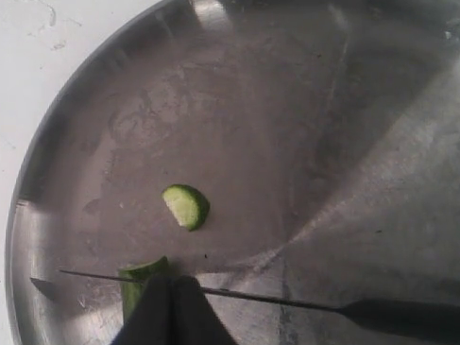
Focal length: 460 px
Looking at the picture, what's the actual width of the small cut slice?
1.8 centimeters
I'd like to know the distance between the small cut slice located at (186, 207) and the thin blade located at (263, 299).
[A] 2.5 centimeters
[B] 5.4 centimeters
[B]
